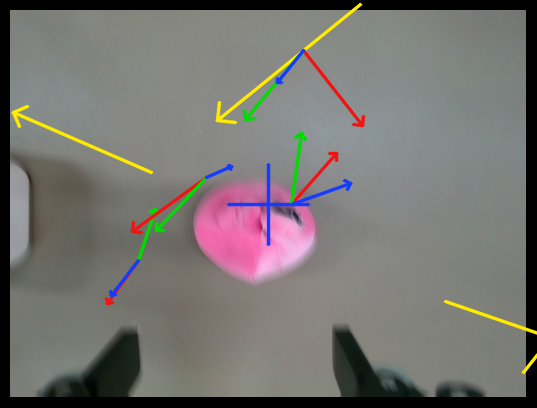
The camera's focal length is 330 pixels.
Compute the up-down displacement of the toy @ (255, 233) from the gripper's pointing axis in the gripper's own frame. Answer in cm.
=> 0.5 cm up
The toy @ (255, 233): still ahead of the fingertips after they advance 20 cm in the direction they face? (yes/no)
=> yes
